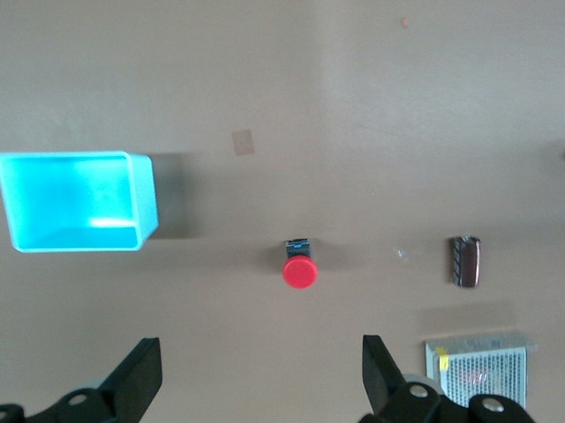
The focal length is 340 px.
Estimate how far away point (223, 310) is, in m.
0.468
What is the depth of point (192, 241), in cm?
44.8
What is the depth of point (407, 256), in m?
0.446
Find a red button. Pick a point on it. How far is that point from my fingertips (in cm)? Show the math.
Where the fingertips would meet: pixel (263, 344), depth: about 16.4 cm
Red button: pixel (298, 269), depth: about 37.4 cm
Ahead = object depth - fingertip depth = 37.4 - 16.4 = 21.0 cm
Right of the fingertips: about 2.5 cm
Down from the fingertips: about -0.3 cm
Straight-line distance = sqrt(ahead^2 + right^2 + down^2) = sqrt(21.0^2 + 2.5^2 + (-0.3)^2) = 21.2 cm
